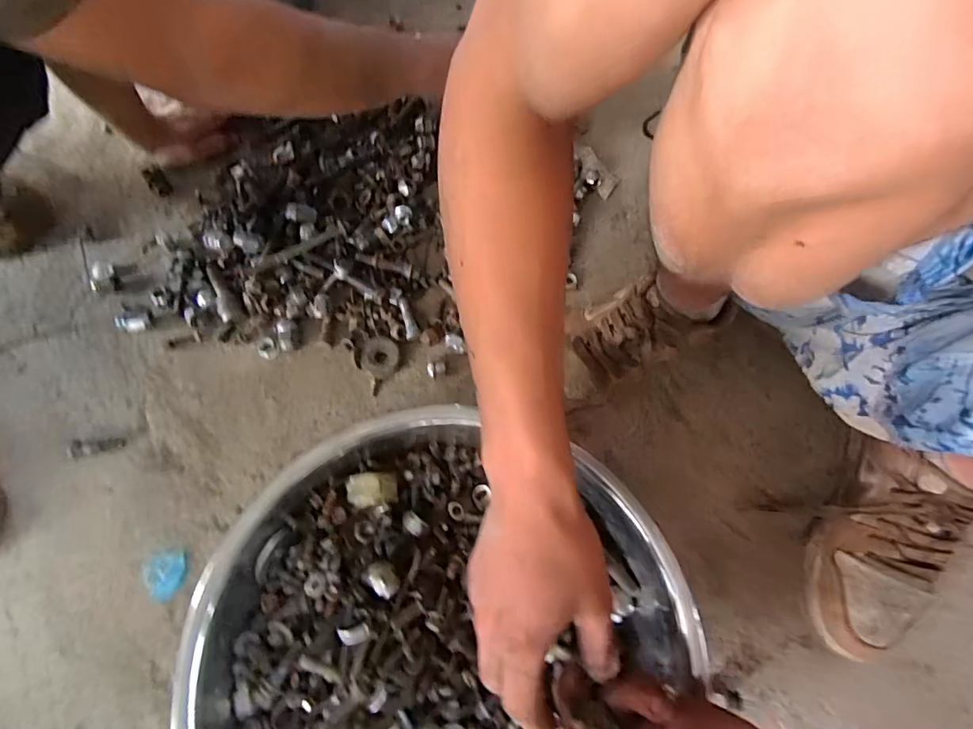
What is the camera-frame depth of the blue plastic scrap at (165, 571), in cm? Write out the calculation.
Edges: (165, 549), (165, 602)
True span across the view ≈ 5.0 cm
Span in pixels = 602 - 549 = 53 px
Focal length ≈ 480 px
Distance from the camera = focal length * true span / span in pixels = 480 * 5.0 / 53 = 45.3 cm
